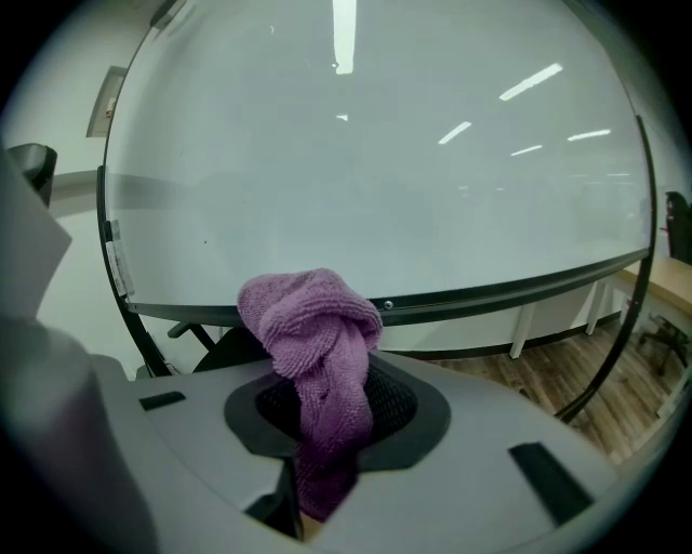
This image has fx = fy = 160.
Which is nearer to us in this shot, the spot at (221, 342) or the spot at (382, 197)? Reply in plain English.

The nearer to the camera, of the spot at (221, 342) and the spot at (382, 197), is the spot at (382, 197).

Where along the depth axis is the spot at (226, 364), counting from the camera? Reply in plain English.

In this image, the depth of the spot at (226, 364) is roughly 53.4 cm.

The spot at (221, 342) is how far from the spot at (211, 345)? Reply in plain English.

Measured point to point, the spot at (211, 345) and the spot at (221, 342) are 6.3 cm apart.

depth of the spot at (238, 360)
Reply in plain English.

The picture puts the spot at (238, 360) at a depth of 56.4 cm.

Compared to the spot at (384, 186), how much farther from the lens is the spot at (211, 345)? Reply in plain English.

The additional distance from the camera to the spot at (211, 345), beyond the spot at (384, 186), is 34.3 cm.

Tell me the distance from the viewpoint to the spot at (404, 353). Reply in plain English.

The distance between the camera and the spot at (404, 353) comes out to 84.6 cm.

